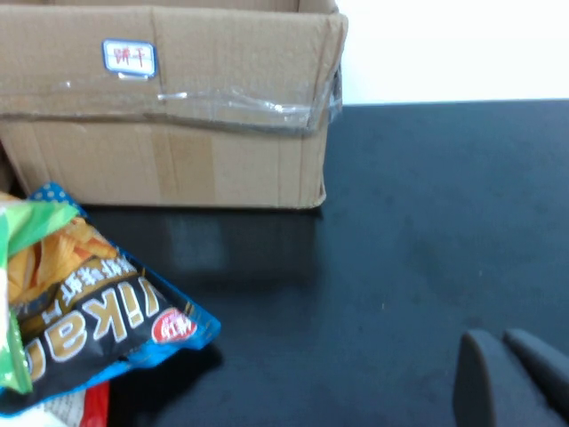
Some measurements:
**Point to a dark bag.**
(99, 329)

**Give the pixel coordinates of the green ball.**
green ball not visible

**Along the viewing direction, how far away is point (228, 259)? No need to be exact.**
48 cm

